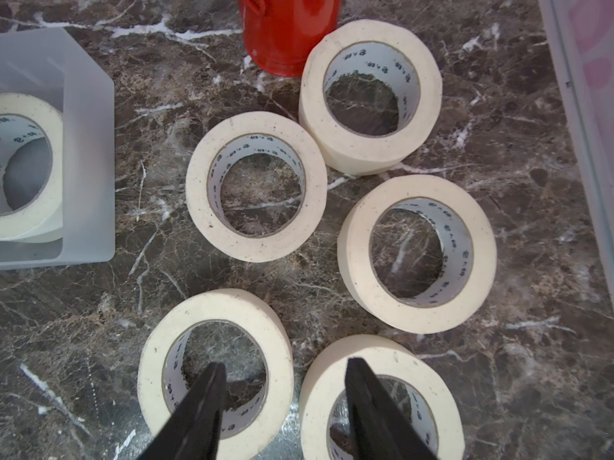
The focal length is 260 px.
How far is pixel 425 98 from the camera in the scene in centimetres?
22.2

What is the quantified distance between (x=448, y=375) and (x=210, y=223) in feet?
0.776

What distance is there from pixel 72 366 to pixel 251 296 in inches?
6.78

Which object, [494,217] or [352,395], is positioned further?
[494,217]

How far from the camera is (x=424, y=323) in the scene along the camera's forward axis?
205 mm

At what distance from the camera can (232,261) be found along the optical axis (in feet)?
0.755

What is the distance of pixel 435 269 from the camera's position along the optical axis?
9.70 inches

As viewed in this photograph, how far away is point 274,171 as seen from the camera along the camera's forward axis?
242 millimetres

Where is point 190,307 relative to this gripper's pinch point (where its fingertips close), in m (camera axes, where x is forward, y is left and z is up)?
(0.094, 0.080, -0.004)

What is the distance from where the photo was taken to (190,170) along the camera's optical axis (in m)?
0.199

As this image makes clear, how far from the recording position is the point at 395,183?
21.4cm

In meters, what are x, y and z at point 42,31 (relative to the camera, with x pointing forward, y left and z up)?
(0.180, 0.207, 0.145)

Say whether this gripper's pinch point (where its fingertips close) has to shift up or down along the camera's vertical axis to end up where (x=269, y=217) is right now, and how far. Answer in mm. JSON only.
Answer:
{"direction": "up", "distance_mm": 62}

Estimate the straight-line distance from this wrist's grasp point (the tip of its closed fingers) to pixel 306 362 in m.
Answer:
0.145

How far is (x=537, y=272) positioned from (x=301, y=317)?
0.216 m

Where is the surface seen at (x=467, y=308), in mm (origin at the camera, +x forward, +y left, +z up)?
(209, -119, -55)

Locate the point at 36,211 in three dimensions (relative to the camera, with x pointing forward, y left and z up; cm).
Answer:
(17.3, 20.4, 1.3)

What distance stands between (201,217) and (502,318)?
0.897ft

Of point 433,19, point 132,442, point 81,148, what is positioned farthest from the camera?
point 433,19

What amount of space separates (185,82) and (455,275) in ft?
0.968

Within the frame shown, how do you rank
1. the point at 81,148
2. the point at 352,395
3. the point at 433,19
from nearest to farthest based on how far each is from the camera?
the point at 352,395, the point at 81,148, the point at 433,19

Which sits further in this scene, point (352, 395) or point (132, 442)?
point (132, 442)

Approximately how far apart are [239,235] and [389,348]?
13.8cm

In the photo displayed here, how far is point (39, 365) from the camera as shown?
0.673ft

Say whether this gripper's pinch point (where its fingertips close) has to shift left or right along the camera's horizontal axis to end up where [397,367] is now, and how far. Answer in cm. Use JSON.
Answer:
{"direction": "right", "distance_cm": 7.5}

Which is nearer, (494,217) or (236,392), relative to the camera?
(236,392)

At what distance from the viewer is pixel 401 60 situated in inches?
8.98
